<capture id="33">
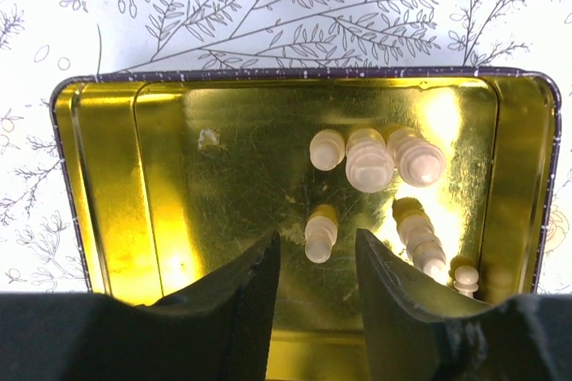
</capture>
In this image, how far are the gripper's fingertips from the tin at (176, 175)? about 8.0 centimetres
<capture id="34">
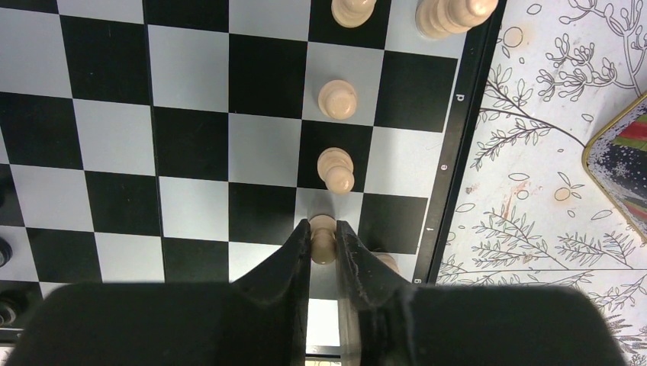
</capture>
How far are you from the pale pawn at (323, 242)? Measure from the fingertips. about 1.3 centimetres
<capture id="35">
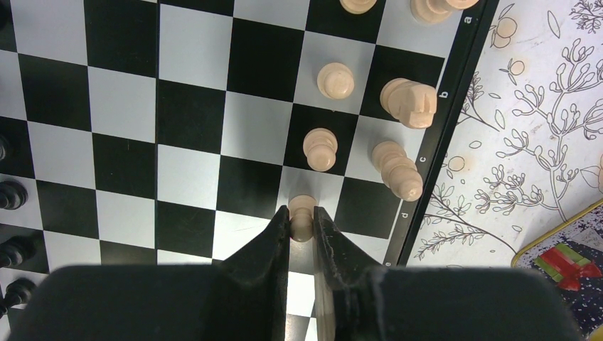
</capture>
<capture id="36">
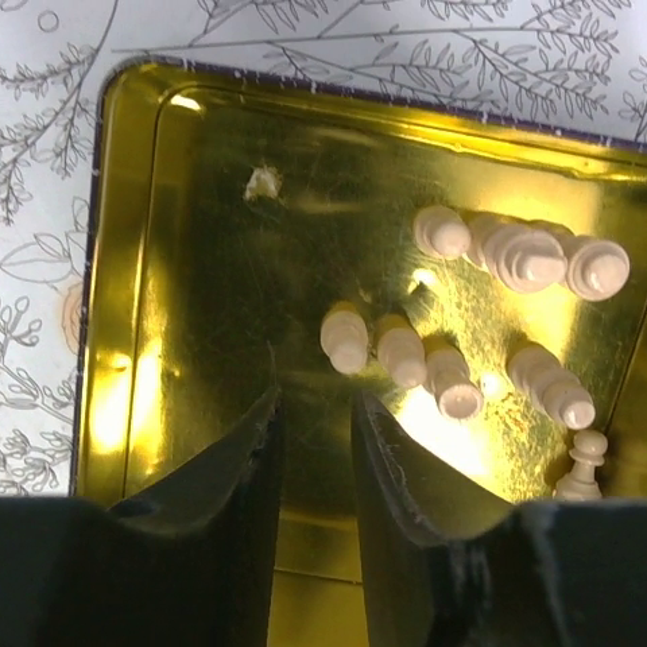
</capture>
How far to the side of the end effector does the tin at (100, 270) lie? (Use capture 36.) left: 5.6 centimetres
